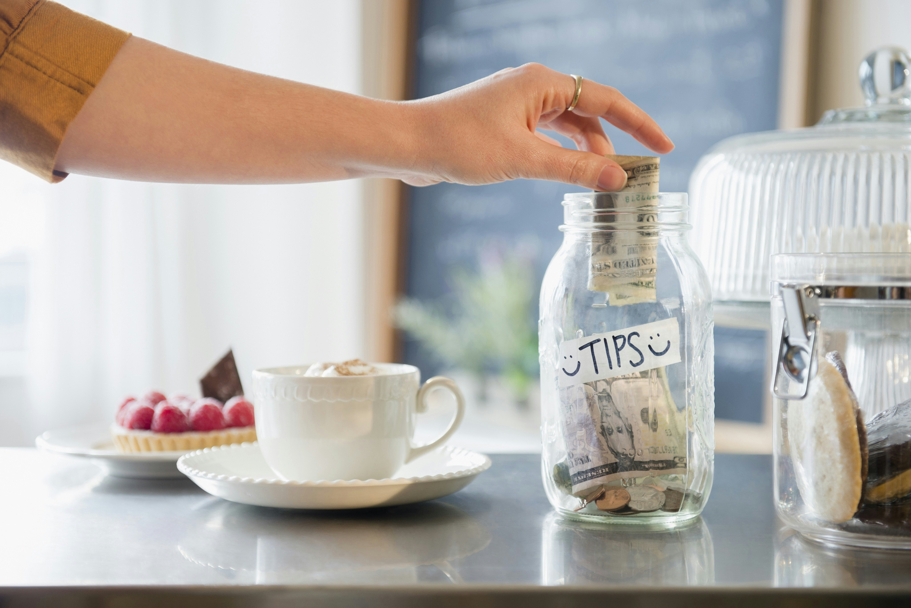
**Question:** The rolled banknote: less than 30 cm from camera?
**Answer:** nope

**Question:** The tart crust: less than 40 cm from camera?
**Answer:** nope

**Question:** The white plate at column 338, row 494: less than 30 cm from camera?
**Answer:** nope

